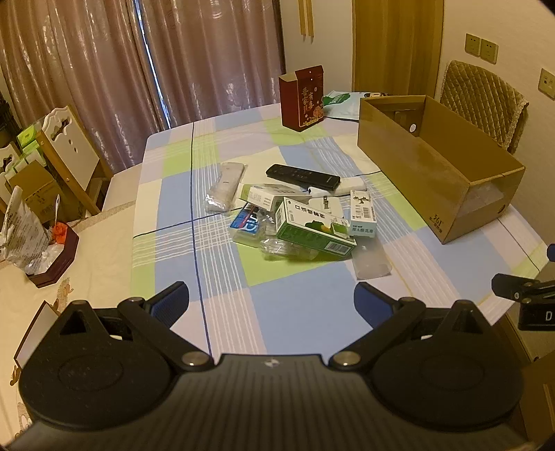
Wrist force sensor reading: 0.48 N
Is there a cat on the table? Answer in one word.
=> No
Taking 20 centimetres as the threshold, is the black remote at pixel (302, 176) beyond it from the camera?
=> yes
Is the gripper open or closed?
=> The gripper is open, with a gap between its two black fingers.
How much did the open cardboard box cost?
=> The photo can't show what the cardboard box cost, so I can't tell.
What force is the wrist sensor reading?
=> The wrist force sensor reads 0.48 N.
Determine whether the checked tablecloth at pixel (180, 215) is located at a distance greater than 22 centimetres from the camera.
=> yes
